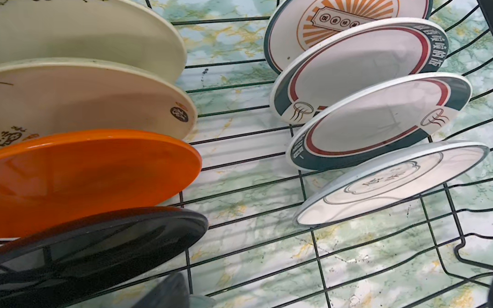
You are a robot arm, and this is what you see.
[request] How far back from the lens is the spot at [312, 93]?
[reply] Roughly 11.7 in from the viewpoint.
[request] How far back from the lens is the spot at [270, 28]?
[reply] Roughly 10.6 in from the viewpoint.
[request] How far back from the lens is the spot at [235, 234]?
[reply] Roughly 13.4 in from the viewpoint.
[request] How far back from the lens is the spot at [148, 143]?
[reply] Roughly 9.3 in from the viewpoint.
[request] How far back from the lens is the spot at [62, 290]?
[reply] Roughly 11.8 in from the viewpoint.
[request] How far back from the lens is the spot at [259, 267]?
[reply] Roughly 13.1 in from the viewpoint.
